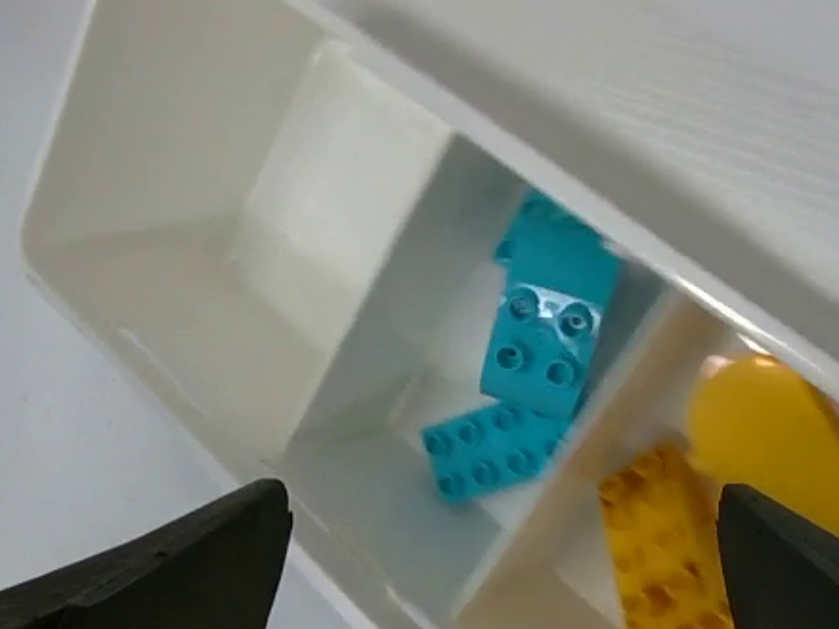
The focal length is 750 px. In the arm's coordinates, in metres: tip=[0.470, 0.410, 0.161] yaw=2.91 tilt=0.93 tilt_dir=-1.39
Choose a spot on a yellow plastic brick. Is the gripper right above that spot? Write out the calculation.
Yellow plastic brick: pixel (658, 515)
Spot straight below the gripper: (682, 445)
Offset right in the picture ≈ -0.002 m
Offset up in the picture ≈ -0.021 m
Picture right, in the arm's axes = (cos(yaw), sin(yaw)) = (cos(2.91), sin(2.91)) = (-0.973, 0.230)
Picture up, in the arm's axes = (-sin(yaw), cos(yaw)) = (-0.230, -0.973)
Move = offset right × picture right + offset up × picture up = -0.002 × (-0.973, 0.230) + (-0.021) × (-0.230, -0.973) = (0.007, 0.020) m
Target = tip + move = (0.470, 0.410) + (0.007, 0.020) = (0.477, 0.430) m
Length of the move = √(0.007² + 0.020²) = 0.021 m
Lined up (within 0.02 m)? 0.021 ≥ 0.02, so no
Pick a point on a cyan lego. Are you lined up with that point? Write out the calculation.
Cyan lego: pixel (488, 448)
Spot straight below the gripper: (682, 445)
Offset right in the picture ≈ -0.067 m
Offset up in the picture ≈ -0.003 m
Picture right, in the arm's axes = (cos(yaw), sin(yaw)) = (cos(2.91), sin(2.91)) = (-0.973, 0.230)
Picture up, in the arm's axes = (-sin(yaw), cos(yaw)) = (-0.230, -0.973)
Move = offset right × picture right + offset up × picture up = -0.067 × (-0.973, 0.230) + (-0.003) × (-0.230, -0.973) = (0.066, -0.012) m
Target = tip + move = (0.470, 0.410) + (0.066, -0.012) = (0.536, 0.398) m
Length of the move = √(0.066² + (-0.012)²) = 0.067 m
Lined up (within 0.02 m)? 0.067 ≥ 0.02, so no
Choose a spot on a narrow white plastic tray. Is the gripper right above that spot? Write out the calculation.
Narrow white plastic tray: pixel (268, 228)
Spot straight below the gripper: (682, 445)
Offset right in the picture ≈ -0.195 m
Offset up in the picture ≈ 0.090 m
Picture right, in the arm's axes = (cos(yaw), sin(yaw)) = (cos(2.91), sin(2.91)) = (-0.973, 0.230)
Picture up, in the arm's axes = (-sin(yaw), cos(yaw)) = (-0.230, -0.973)
Move = offset right × picture right + offset up × picture up = -0.195 × (-0.973, 0.230) + 0.090 × (-0.230, -0.973) = (0.169, -0.132) m
Target = tip + move = (0.470, 0.410) + (0.169, -0.132) = (0.639, 0.278) m
Length of the move = √(0.169² + (-0.132)²) = 0.214 m
Lined up (within 0.02 m)? 0.214 ≥ 0.02, so no
